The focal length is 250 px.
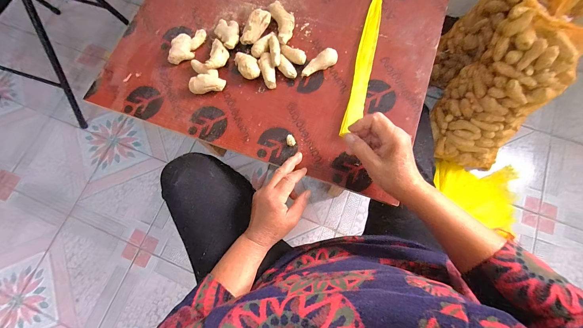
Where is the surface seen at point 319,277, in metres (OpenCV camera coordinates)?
(0.031, 0.125, 0.271)

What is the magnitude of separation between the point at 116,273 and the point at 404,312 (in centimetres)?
99.9

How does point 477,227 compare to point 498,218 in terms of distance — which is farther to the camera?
point 498,218

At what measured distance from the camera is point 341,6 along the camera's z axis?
0.512m

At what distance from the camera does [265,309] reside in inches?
8.16

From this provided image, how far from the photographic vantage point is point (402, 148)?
0.319m

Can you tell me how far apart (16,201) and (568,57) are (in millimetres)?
1807

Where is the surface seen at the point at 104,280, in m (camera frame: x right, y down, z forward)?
(-0.641, 0.400, 0.849)

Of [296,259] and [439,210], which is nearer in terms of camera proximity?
[439,210]

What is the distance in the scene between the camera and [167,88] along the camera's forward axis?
0.486 meters

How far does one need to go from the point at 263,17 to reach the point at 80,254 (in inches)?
39.09

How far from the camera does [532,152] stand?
926 mm

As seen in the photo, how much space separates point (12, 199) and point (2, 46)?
1.964 ft

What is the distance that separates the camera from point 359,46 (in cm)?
47.7

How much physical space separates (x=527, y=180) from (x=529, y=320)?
86.7 cm

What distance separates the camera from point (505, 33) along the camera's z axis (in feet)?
2.071

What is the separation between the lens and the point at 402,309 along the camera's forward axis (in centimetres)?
18.1

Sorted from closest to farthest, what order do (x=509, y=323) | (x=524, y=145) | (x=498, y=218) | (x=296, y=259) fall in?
1. (x=509, y=323)
2. (x=296, y=259)
3. (x=498, y=218)
4. (x=524, y=145)

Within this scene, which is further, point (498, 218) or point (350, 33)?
point (498, 218)

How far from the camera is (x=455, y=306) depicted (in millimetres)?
175

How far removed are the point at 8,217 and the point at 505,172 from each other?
73.47 inches

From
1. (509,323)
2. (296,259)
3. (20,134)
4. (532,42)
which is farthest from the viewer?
(20,134)

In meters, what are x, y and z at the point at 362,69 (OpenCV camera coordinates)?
(0.132, -0.177, 0.463)
